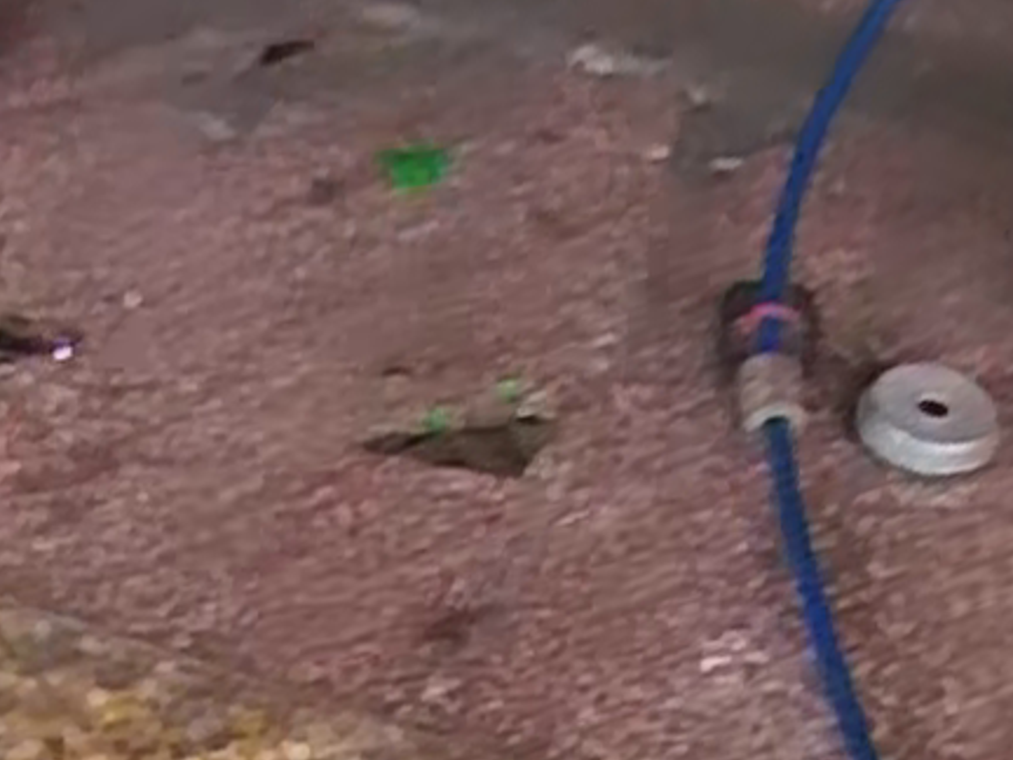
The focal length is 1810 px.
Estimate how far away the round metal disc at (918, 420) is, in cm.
87.4
